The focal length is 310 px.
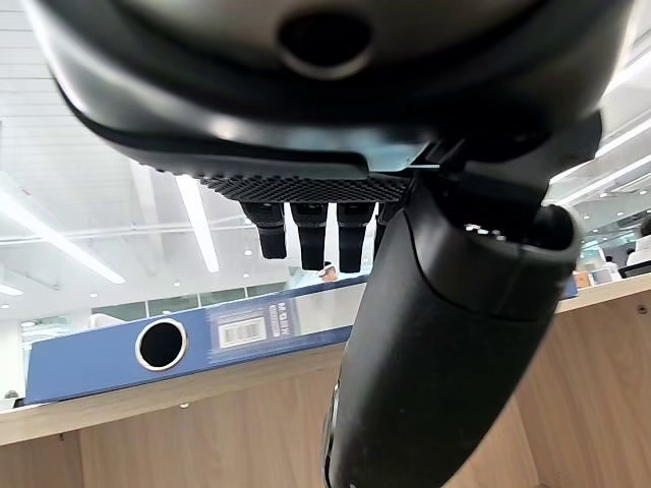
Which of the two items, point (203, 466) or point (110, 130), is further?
point (203, 466)

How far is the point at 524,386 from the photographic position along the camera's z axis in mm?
542

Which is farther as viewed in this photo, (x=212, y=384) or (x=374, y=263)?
(x=212, y=384)

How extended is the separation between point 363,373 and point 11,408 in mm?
209

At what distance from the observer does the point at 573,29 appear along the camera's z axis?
0.038 metres

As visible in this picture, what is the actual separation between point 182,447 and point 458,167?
48.1 centimetres

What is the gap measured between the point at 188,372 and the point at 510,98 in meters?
0.190

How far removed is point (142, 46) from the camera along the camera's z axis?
41 millimetres

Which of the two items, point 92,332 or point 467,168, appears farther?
point 92,332

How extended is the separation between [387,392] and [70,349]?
188mm

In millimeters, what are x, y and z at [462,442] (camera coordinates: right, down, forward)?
(26, 39, 65)

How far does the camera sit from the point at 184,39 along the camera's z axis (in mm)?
40

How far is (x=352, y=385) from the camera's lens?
77 millimetres

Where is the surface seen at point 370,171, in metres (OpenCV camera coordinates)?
(0.007, -0.018, 0.066)

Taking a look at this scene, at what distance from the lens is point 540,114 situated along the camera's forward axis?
0.157ft

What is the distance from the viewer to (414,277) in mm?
57

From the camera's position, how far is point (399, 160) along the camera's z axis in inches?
2.30

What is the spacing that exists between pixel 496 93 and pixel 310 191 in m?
0.051

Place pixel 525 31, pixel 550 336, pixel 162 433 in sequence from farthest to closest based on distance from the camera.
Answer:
pixel 550 336
pixel 162 433
pixel 525 31

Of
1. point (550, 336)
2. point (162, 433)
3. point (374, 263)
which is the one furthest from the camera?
point (550, 336)

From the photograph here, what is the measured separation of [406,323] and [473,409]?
0.073 ft

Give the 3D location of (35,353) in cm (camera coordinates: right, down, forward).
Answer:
(-16.7, 5.3, 16.7)

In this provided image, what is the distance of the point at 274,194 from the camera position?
0.092m
